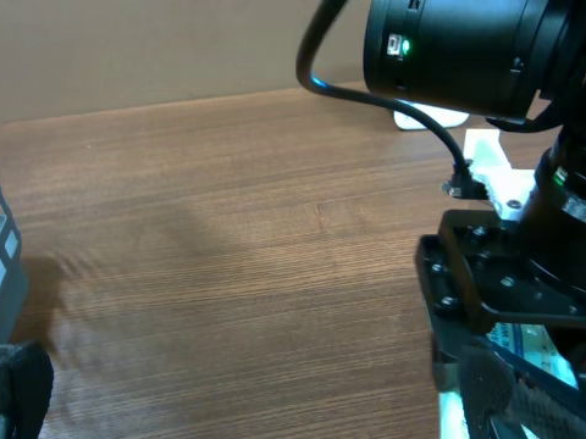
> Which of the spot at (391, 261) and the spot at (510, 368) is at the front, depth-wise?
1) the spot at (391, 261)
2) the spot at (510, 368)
2
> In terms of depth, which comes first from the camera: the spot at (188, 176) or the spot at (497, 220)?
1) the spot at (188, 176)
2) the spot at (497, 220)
2
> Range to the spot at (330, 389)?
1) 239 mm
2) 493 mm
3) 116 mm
1
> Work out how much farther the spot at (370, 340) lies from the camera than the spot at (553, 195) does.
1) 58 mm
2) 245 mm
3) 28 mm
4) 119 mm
4
